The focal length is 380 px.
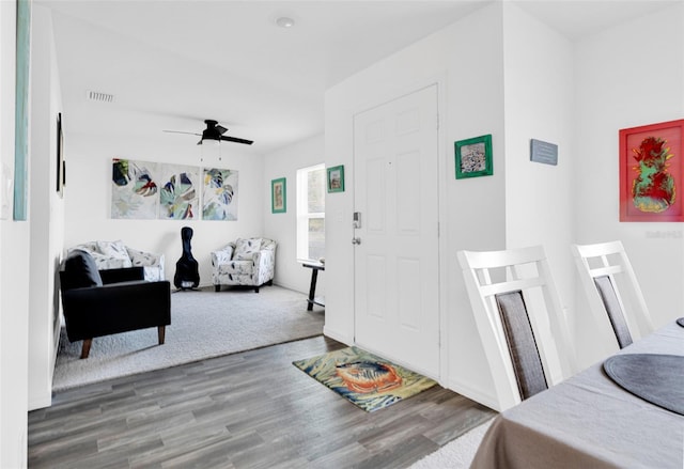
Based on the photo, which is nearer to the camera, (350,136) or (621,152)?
(621,152)

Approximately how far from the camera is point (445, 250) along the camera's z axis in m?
2.46

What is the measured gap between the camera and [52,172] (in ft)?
8.17

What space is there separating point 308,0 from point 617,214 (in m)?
2.31

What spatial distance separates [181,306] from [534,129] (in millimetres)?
4368

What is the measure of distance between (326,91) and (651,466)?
3430 millimetres

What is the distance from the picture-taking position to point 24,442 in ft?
4.59

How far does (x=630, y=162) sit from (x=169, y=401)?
125 inches

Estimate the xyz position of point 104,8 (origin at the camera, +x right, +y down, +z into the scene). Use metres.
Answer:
(-1.41, -1.34, 2.24)

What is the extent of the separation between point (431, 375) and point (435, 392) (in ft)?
0.62

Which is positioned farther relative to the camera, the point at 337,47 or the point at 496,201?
the point at 337,47

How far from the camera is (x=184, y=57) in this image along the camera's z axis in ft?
9.50

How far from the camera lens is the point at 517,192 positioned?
2205 mm

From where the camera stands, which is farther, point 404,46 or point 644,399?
point 404,46

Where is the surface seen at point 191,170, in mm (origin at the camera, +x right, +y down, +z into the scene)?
(-2448, -1046, 6172)

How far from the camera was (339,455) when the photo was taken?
175 cm

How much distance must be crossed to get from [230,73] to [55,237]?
1947 millimetres

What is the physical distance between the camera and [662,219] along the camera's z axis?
2236 mm

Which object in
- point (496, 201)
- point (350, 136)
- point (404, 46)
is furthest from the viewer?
point (350, 136)

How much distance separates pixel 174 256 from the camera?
604 centimetres

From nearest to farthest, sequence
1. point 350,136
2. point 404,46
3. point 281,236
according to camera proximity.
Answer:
1. point 404,46
2. point 350,136
3. point 281,236

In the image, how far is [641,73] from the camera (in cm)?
229

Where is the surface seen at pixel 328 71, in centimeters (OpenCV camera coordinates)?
(-11, -134, 311)
